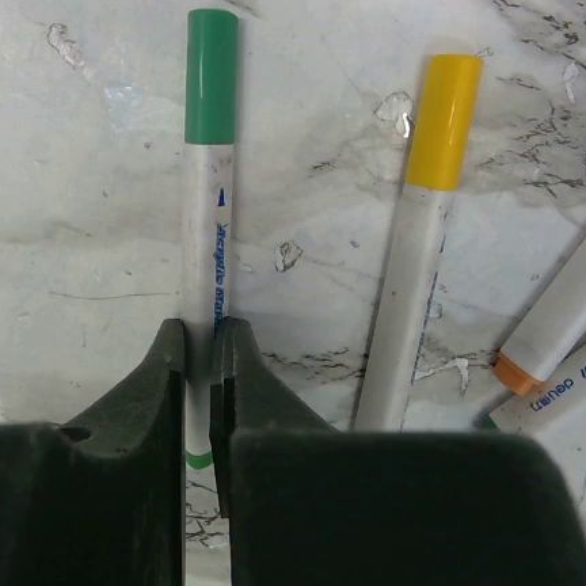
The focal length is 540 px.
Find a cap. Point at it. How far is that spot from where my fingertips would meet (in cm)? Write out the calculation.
Where the fingertips would meet: at (207, 328), depth ≈ 14.9 cm
Cap: at (212, 29), depth ≈ 12.3 cm
Ahead = object depth - fingertip depth = 12.3 - 14.9 = -2.6 cm
Right of the fingertips ≈ 0.2 cm
Down from the fingertips ≈ -7.2 cm
Total distance = sqrt(ahead^2 + right^2 + down^2) = sqrt((-2.6)^2 + 0.2^2 + (-7.2)^2) = 7.7 cm
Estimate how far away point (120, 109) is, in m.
0.139
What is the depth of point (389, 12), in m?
0.126
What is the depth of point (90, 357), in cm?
16.0
